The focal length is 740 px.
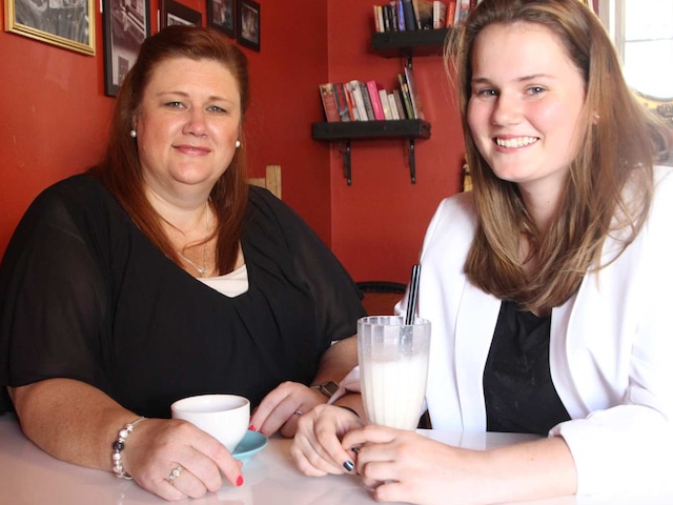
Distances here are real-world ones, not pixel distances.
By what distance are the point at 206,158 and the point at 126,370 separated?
0.51 meters

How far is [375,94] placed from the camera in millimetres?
4469

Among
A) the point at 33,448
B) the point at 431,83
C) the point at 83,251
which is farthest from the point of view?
the point at 431,83

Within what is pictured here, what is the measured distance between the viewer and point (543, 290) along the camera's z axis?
1377 mm

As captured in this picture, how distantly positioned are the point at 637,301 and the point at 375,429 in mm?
497

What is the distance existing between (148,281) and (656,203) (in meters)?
1.01

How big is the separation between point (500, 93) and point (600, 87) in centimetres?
18

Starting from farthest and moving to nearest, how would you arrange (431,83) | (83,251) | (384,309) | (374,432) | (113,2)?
(431,83), (384,309), (113,2), (83,251), (374,432)

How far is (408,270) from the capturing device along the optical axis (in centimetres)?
476

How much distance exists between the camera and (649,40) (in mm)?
4289

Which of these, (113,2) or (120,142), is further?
(113,2)

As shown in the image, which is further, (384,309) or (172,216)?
(384,309)

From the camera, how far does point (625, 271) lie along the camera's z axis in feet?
4.04

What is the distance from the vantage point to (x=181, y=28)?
1.76 m

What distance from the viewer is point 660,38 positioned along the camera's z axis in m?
4.27

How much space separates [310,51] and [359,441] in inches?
149

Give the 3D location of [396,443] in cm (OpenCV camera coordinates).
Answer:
(8, 25, 97)

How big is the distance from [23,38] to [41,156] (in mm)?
331

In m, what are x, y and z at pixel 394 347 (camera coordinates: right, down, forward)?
(0.08, 0.14, 1.08)

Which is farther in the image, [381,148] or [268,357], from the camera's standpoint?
[381,148]

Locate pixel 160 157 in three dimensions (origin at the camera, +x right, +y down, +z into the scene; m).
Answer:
(-0.41, -0.22, 1.71)

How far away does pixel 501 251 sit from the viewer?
149cm

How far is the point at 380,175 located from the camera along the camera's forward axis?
4.81 metres
